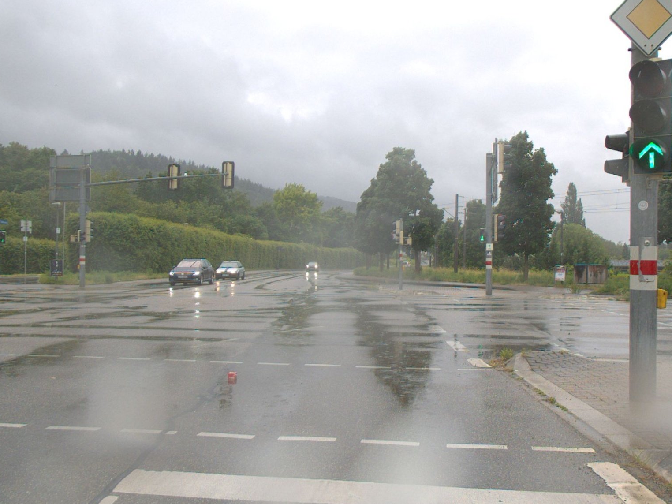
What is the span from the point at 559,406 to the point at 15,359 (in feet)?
25.0

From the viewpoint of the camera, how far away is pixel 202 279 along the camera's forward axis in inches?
1620

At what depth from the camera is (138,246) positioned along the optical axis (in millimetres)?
50731

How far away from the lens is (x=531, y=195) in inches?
1826

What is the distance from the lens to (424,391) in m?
8.07

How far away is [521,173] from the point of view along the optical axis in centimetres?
4437

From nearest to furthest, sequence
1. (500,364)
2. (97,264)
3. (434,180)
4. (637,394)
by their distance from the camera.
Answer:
(637,394)
(500,364)
(97,264)
(434,180)

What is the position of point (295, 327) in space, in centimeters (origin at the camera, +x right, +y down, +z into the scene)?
(-87, 156, 1536)

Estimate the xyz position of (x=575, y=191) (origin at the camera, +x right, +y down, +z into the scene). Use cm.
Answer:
(262, -63, 770)

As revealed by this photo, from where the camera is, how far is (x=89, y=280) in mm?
40531

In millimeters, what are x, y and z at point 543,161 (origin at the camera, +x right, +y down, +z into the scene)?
(12909, -5388, 43979)

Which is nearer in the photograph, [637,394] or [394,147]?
[637,394]

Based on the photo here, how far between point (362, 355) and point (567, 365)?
10.1ft

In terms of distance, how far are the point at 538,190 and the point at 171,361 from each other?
37834 mm

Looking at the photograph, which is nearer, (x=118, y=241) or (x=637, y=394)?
(x=637, y=394)

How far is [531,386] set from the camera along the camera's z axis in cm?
850

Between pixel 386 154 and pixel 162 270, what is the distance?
1904cm

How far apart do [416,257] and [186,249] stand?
19.4m

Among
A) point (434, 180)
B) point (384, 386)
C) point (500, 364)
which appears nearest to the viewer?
point (384, 386)

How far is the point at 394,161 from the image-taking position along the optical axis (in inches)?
2081

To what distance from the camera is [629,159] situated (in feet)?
25.6

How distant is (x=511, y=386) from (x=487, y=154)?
24463 mm

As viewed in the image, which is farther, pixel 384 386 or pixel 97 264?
pixel 97 264
